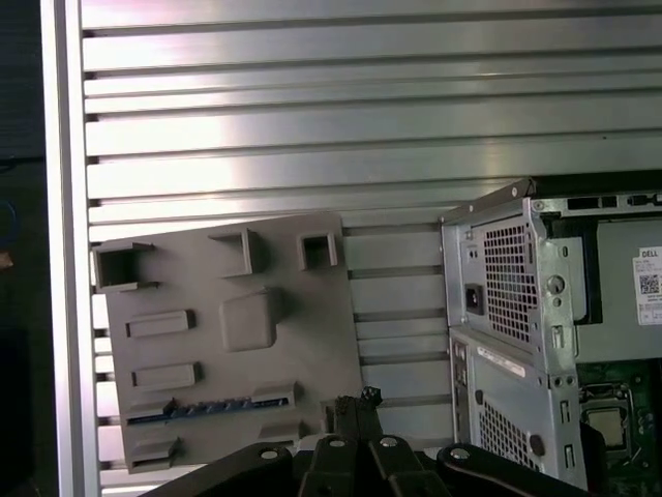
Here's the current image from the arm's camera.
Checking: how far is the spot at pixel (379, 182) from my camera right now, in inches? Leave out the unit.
15.0

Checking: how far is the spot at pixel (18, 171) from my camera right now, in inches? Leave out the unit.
47.4

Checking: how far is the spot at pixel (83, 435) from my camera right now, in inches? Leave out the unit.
14.5

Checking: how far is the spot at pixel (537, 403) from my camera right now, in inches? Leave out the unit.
8.6

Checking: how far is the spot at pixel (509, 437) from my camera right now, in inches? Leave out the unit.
10.1

